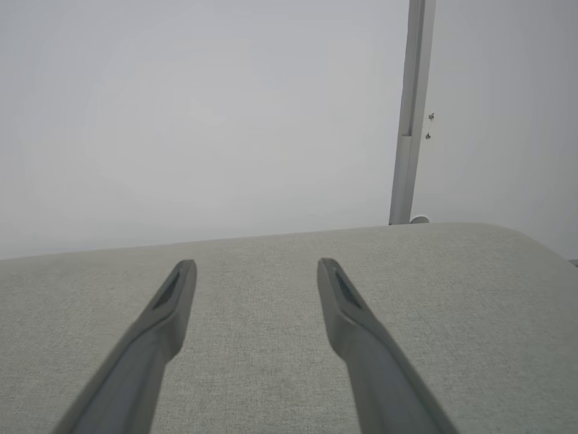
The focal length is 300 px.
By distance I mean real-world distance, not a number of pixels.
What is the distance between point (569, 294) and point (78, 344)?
1.679ft

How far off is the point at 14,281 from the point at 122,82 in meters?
0.37

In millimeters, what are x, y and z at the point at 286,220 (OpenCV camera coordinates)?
(-6, 9, 650)

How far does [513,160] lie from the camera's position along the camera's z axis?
64.4 cm

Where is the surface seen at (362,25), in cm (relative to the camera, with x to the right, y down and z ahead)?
(12.1, -31.6, 49.8)

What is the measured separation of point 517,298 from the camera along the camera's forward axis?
1.059 ft

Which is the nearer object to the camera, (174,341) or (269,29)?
(174,341)

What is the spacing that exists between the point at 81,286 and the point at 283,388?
30.5 centimetres

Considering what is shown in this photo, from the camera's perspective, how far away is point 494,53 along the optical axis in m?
0.55

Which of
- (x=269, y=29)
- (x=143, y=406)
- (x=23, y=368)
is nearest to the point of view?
(x=143, y=406)

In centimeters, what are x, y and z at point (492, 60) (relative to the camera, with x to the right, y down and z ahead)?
(35.4, -27.4, 55.1)

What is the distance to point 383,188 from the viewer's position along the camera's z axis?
25.22 inches

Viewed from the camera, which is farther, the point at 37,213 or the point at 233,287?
the point at 37,213

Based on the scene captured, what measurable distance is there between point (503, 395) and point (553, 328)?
0.331 feet

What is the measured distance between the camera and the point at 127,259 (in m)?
0.43

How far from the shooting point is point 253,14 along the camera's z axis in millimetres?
472

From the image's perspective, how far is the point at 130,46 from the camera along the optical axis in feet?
1.53

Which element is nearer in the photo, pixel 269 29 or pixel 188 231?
pixel 269 29

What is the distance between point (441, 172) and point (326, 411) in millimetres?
553

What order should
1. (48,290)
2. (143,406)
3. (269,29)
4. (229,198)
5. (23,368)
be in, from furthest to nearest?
(229,198), (269,29), (48,290), (23,368), (143,406)

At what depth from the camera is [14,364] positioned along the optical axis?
260 millimetres

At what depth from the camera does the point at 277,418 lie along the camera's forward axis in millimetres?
221

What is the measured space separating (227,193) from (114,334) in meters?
0.37
